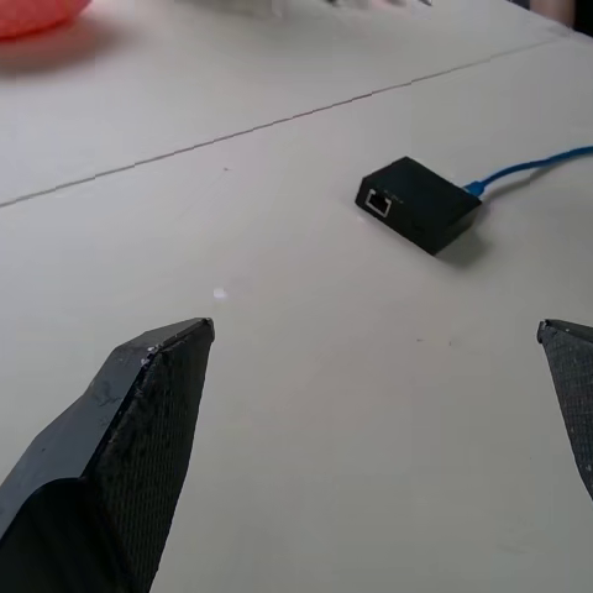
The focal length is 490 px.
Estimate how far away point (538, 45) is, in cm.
61.1
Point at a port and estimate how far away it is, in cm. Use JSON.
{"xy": [377, 203], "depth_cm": 27.0}
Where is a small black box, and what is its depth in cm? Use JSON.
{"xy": [429, 210], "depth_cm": 26.1}
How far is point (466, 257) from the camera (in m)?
0.27
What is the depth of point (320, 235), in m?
0.26
